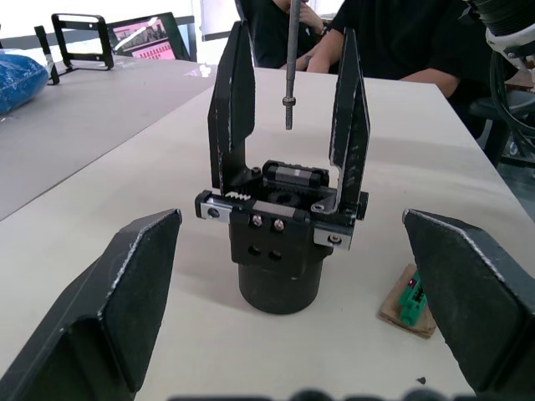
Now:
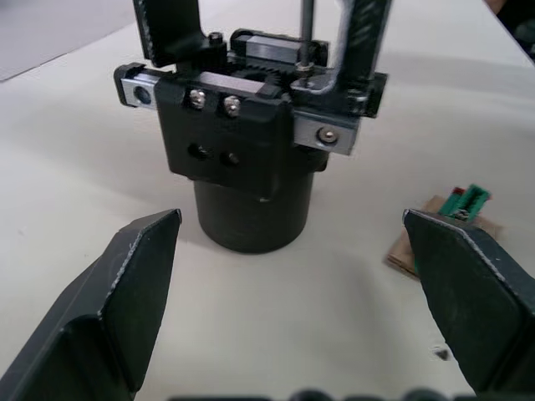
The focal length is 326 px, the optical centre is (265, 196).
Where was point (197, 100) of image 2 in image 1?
[257, 222]
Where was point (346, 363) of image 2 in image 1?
[357, 389]
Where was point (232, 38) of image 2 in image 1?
[265, 168]
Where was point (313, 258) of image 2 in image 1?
[326, 316]
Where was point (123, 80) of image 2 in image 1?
[201, 204]
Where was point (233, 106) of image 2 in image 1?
[279, 226]
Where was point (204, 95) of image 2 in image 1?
[261, 219]
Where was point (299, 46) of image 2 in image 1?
[310, 174]
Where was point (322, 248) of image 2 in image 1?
[331, 308]
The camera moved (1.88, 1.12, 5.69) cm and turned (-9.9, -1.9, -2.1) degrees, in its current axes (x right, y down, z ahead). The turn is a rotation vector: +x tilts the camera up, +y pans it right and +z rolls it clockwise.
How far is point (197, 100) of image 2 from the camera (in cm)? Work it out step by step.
Match in image 1: (257, 222)
Lens distortion: small
Without the rotation = (257, 222) rotated by (9.9, 1.9, 2.1) degrees = (268, 165)
Disparity in x = 268 - 197 = 71 px
Pixels from centre = 268 - 265 = 3 px
Depth = (focal length * move right - pixels from centre * move ahead) / disparity = (326 * 1.88 - 3 * 5.69) / 71 = (612.88 - 17.07) / 71 = 595.81 / 71 = 8.4 cm
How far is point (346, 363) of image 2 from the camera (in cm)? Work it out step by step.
Match in image 1: (357, 389)
Lens distortion: small
Without the rotation = (357, 389) rotated by (9.9, 1.9, 2.1) degrees = (355, 324)
Disparity in y = 324 - 363 = -39 px
Pixels from centre = 324 - 196 = 128 px
Depth = (focal length * move down - pixels from centre * move ahead) / disparity = (326 * 1.12 - 128 * 5.69) / (-39) = (365.12 - 728.32) / (-39) = -363.2 / (-39) = 9.3 cm
